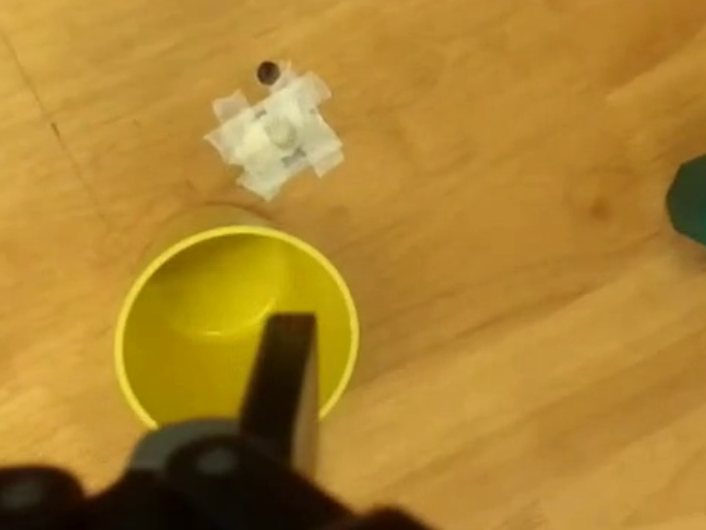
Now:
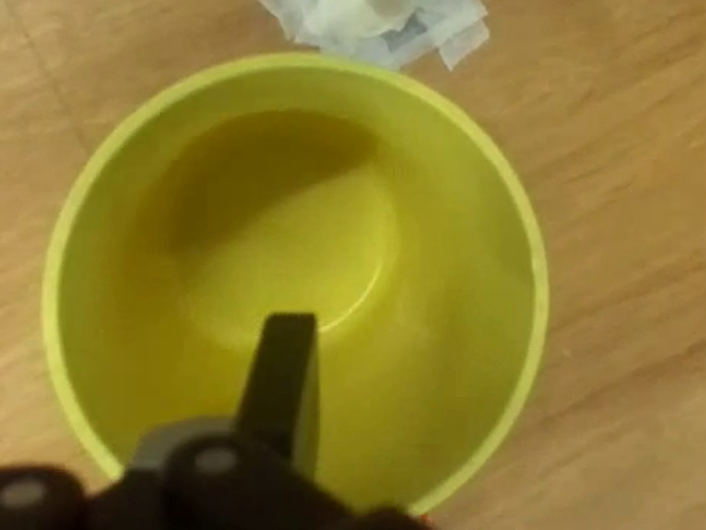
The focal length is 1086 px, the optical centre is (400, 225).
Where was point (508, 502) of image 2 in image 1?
[348, 422]
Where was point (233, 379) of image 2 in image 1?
[191, 356]
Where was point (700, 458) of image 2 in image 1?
[464, 396]
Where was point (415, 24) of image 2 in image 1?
[299, 152]
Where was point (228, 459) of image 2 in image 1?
on the gripper
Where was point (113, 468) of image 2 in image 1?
[147, 419]
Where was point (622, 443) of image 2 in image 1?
[418, 388]
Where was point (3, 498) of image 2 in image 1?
on the gripper
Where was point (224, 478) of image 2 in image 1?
on the gripper
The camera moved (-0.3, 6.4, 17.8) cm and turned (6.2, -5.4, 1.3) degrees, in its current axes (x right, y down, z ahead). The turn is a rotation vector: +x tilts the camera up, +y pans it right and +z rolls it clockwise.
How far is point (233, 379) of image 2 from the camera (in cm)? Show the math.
Match in image 1: (191, 356)
Lens distortion: small
With the camera's turn undone = (191, 356) rotated by (-6.2, 5.4, -1.3) degrees = (297, 478)
Parallax in y = 478 - 379 = 99 px
Pixels from centre = 478 - 225 = 253 px
Depth = (focal length * move down - pixels from centre * move ahead) / parallax = (1086 * 6.4 - 253 * 17.8) / 99 = (6950.4 - 4503.4) / 99 = 2447 / 99 = 24.7 cm
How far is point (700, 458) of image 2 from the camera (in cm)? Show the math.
Match in image 1: (464, 396)
Lens distortion: small
With the camera's turn undone = (464, 396) rotated by (-6.2, 5.4, -1.3) degrees = (576, 519)
Parallax in x = 576 - 700 = -124 px
Pixels from centre = 576 - 400 = 176 px
Depth = (focal length * move right - pixels from centre * move ahead) / parallax = (1086 * (-0.3) - 176 * 17.8) / (-124) = (-325.8 - 3132.8) / (-124) = -3458.6 / (-124) = 27.9 cm
